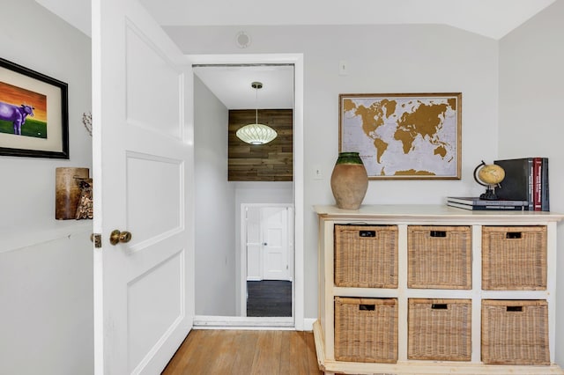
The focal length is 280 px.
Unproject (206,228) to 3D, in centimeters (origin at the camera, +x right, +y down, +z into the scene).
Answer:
(-89, 48, 334)

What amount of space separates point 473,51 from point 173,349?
2.87 meters

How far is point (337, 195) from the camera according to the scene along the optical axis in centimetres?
178

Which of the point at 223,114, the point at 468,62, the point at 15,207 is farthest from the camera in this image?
the point at 223,114

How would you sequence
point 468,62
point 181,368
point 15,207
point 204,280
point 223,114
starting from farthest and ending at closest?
point 223,114 > point 204,280 > point 468,62 > point 181,368 > point 15,207

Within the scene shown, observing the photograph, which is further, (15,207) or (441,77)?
(441,77)

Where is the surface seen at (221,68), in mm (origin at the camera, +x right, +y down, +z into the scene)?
(-466, -923, 2191)

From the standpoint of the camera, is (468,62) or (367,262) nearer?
(367,262)

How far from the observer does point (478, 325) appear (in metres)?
1.53

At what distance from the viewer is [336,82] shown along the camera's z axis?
2070 mm

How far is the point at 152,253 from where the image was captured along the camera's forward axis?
1.49 m

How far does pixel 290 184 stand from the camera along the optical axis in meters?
4.89

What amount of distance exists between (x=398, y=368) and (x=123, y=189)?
5.46 feet

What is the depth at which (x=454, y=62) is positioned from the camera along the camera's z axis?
204 centimetres

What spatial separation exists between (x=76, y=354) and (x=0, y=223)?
2.83 ft

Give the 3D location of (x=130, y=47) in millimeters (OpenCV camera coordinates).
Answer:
(-700, -647, 1313)

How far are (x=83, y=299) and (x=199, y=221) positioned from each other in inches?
58.3

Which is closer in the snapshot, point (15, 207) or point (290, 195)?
point (15, 207)

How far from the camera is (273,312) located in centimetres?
471

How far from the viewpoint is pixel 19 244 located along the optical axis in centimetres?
131

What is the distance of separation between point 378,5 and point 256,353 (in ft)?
8.15

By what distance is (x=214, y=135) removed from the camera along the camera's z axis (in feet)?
12.3

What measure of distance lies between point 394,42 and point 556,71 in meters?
0.95
